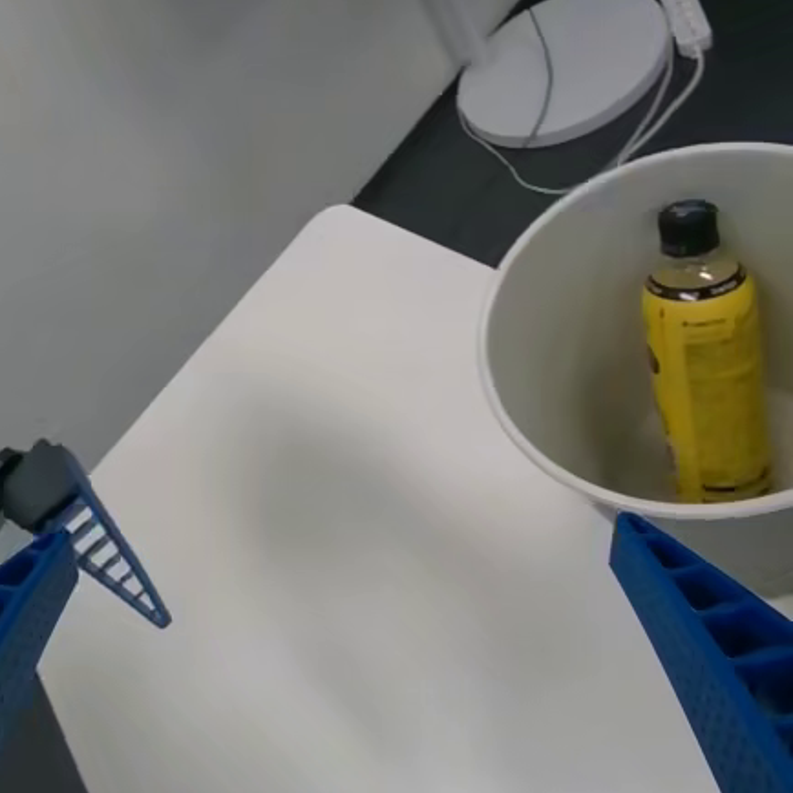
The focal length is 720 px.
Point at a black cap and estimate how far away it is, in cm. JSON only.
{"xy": [687, 225], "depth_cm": 39.1}
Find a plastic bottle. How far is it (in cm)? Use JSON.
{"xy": [702, 318], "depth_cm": 39.9}
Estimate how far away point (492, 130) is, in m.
1.900
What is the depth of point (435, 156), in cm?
202.5
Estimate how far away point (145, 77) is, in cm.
155.6
